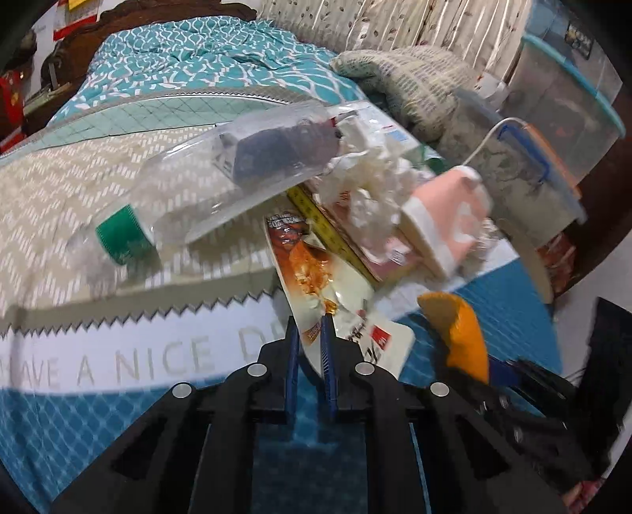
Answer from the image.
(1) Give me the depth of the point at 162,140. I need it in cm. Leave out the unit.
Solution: 23.9
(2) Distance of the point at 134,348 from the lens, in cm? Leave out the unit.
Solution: 10.8
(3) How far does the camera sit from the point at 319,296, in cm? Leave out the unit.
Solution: 13.4
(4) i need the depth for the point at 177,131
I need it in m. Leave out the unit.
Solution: 0.261
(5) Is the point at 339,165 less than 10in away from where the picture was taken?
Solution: yes
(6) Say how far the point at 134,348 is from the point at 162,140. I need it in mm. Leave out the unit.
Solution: 262
